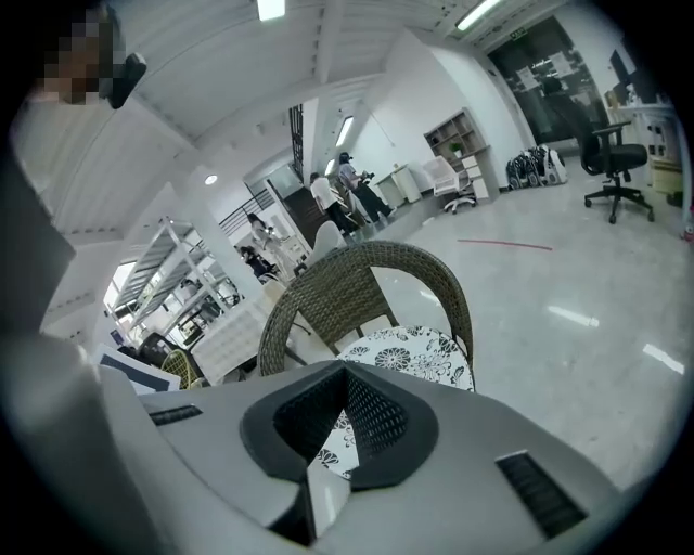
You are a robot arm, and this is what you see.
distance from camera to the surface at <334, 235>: 1.11 m
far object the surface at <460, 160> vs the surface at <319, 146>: the surface at <319, 146>
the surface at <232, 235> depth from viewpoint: 6.12 m
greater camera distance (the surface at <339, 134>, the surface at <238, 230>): the surface at <238, 230>
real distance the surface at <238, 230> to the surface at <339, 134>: 5.63 m
